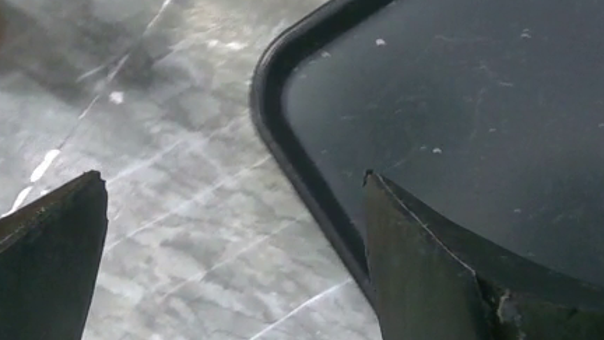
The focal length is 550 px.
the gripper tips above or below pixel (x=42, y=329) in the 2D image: above
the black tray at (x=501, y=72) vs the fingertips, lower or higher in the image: higher
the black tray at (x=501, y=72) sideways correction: right: 0.129 m
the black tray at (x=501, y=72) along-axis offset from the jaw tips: 0.114 m
